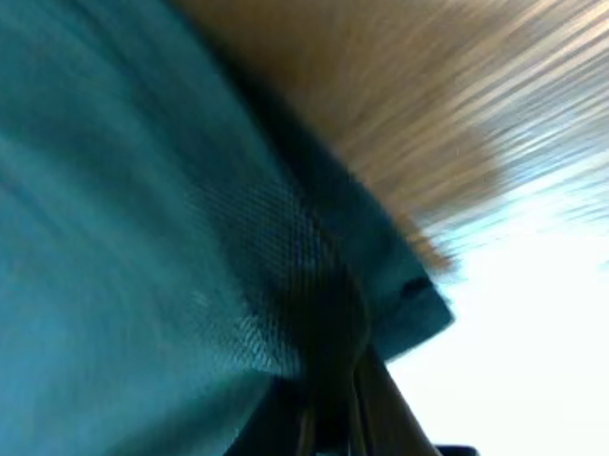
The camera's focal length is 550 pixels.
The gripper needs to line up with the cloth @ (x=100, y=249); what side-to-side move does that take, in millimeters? left: 61 millimeters
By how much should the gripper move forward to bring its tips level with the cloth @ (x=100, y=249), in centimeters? 4.5 centimeters
